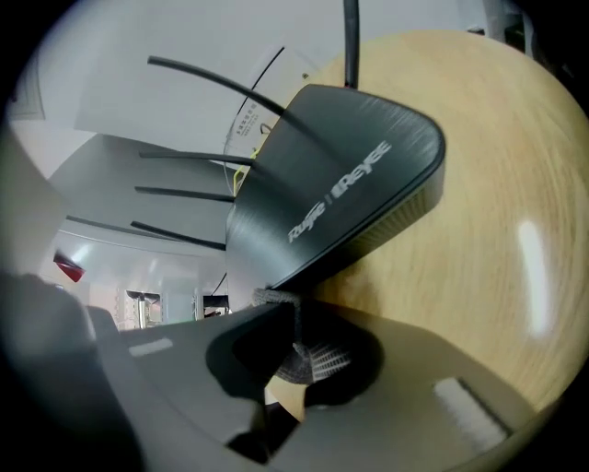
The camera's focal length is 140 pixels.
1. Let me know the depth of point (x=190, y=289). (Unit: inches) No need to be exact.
That's 22 inches.
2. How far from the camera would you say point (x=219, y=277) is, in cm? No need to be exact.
The camera is 51 centimeters from point (x=219, y=277).
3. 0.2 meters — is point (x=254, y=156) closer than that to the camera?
No
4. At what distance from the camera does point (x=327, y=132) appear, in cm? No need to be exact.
Around 7 centimeters.
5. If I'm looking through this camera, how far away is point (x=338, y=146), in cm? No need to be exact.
Point (x=338, y=146) sits about 6 centimeters away.
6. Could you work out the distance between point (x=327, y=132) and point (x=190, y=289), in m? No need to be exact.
About 0.80 meters apart.
